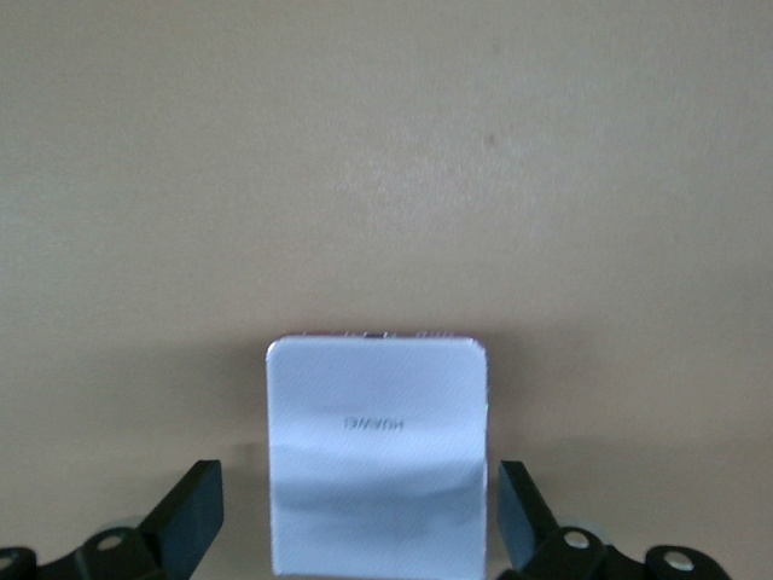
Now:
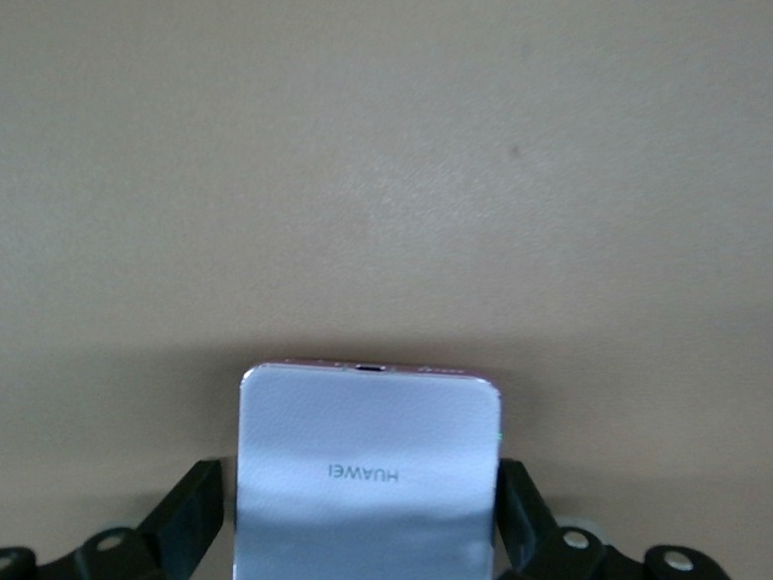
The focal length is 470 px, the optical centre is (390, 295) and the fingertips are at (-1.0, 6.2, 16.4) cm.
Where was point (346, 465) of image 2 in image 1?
[360, 416]
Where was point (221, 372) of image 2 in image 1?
[248, 348]
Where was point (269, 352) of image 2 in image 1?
[288, 328]
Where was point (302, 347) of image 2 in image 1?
[316, 322]
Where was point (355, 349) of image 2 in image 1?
[362, 323]
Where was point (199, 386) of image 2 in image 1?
[229, 362]
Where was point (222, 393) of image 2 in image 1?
[249, 367]
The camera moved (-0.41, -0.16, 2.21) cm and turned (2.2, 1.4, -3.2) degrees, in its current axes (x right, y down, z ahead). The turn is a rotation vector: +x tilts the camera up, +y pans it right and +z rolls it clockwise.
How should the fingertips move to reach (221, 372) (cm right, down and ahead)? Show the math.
Same point in image 1: (248, 348)
Lens distortion: small
Corrected for the turn = (248, 348) rotated by (-2.2, -1.4, 3.2) degrees = (231, 358)
Disparity in y = 358 - 372 = -14 px
Pixels from centre = 358 - 295 = 63 px
Depth = (focal length · move down - pixels from centre · move ahead) / disparity = (470 · (-0.16) - 63 · 2.21) / (-14) = (-75.2 - 139.23) / (-14) = -214.43 / (-14) = 15.3 cm
Right of the camera = (x - centre x) · depth / focal length = (221 - 390) · 15.3 / 470 = -5.5 cm
Down from the camera = (y - centre y) · depth / focal length = (372 - 295) · 15.3 / 470 = 2.5 cm
From the fingertips = (right, down, depth) - fingertips = (-5.5, 2.5, 15.3) - (-1.0, 6.2, 16.4) = (-4.5, -3.7, -1.1) cm
Between the fingers? no
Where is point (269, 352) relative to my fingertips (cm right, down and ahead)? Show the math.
Same point in image 1: (288, 328)
Lens distortion: small
Corrected for the turn = (288, 328) rotated by (-2.2, -1.4, 3.2) degrees = (273, 340)
Disparity in y = 340 - 352 = -12 px
Pixels from centre = 340 - 295 = 45 px
Depth = (focal length · move down - pixels from centre · move ahead) / disparity = (470 · (-0.16) - 45 · 2.21) / (-12) = (-75.2 - 99.45) / (-12) = -174.65 / (-12) = 14.6 cm
Right of the camera = (x - centre x) · depth / focal length = (269 - 390) · 14.6 / 470 = -3.8 cm
Down from the camera = (y - centre y) · depth / focal length = (352 - 295) · 14.6 / 470 = 1.8 cm
From the fingertips = (right, down, depth) - fingertips = (-3.8, 1.8, 14.6) - (-1.0, 6.2, 16.4) = (-2.8, -4.4, -1.8) cm
Between the fingers? no
